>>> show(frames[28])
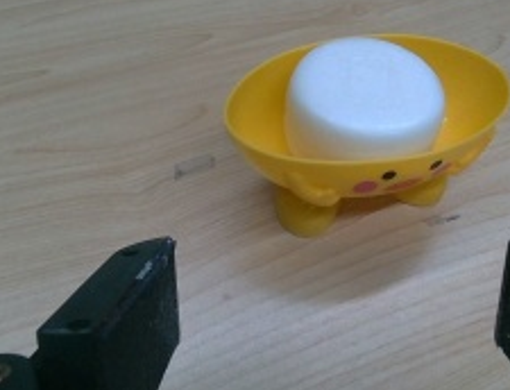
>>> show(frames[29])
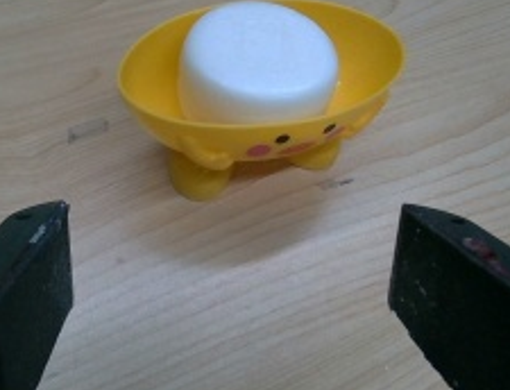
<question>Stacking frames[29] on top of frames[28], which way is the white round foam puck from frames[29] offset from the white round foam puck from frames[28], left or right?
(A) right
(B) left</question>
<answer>B</answer>
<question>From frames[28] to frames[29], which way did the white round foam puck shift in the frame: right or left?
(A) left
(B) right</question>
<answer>A</answer>
